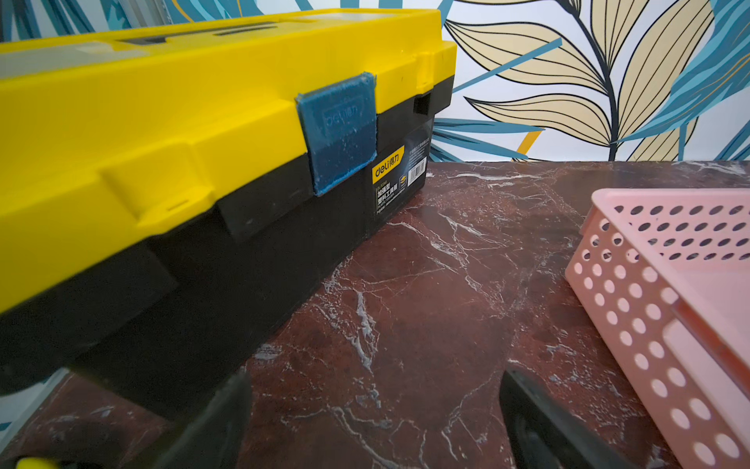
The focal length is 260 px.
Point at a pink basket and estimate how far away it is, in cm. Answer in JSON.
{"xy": [657, 272], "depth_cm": 14.5}
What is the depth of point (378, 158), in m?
0.24
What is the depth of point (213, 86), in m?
0.11
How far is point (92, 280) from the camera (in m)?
0.09
